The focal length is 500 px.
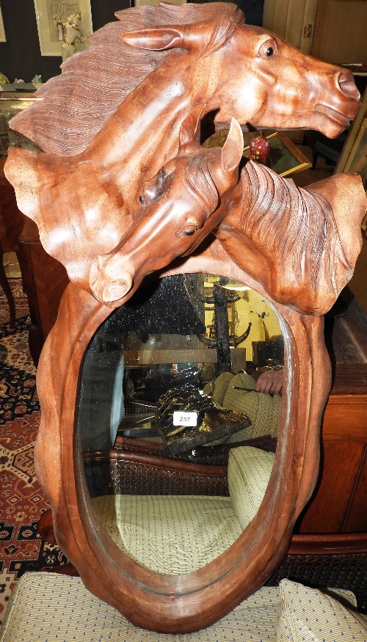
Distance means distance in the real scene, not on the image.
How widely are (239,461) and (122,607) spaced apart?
0.99ft

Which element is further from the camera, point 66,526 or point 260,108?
point 66,526

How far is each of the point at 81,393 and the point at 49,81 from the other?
396 mm

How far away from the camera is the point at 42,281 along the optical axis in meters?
1.58

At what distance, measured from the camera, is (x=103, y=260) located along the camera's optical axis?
0.46 metres

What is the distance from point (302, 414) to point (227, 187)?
0.38 metres

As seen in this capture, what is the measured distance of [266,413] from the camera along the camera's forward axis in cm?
78

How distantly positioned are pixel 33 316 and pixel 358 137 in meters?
1.94

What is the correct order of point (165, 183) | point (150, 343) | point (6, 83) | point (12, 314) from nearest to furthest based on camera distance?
point (165, 183) → point (150, 343) → point (12, 314) → point (6, 83)

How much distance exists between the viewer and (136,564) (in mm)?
828

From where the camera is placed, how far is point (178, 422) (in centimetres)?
81

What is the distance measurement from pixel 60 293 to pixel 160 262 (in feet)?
3.90

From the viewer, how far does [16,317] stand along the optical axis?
254cm

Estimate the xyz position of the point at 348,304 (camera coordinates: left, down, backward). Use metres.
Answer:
(-0.32, -0.03, -0.95)

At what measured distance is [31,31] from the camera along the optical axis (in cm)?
319

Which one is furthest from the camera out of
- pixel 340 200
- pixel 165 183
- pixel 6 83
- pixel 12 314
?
pixel 6 83

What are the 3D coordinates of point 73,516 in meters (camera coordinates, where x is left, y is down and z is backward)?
(0.16, 0.29, -0.73)

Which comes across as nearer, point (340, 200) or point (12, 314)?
point (340, 200)

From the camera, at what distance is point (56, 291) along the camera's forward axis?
5.28 ft

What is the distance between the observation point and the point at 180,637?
32.8 inches

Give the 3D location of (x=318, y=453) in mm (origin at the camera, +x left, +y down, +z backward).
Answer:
(-205, 202, -757)

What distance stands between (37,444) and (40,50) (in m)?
3.26

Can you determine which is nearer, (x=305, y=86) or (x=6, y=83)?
(x=305, y=86)
